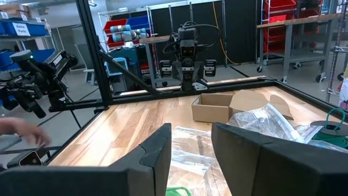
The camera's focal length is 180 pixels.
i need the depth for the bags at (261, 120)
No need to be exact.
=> The bags at (261, 120) sits about 14 inches away.
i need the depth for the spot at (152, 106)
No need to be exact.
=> The spot at (152, 106) sits about 28 inches away.
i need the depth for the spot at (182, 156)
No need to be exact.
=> The spot at (182, 156) sits about 15 inches away.
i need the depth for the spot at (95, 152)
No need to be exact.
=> The spot at (95, 152) sits about 17 inches away.
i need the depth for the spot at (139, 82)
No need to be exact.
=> The spot at (139, 82) sits about 29 inches away.
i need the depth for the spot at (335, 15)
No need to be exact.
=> The spot at (335, 15) sits about 104 inches away.
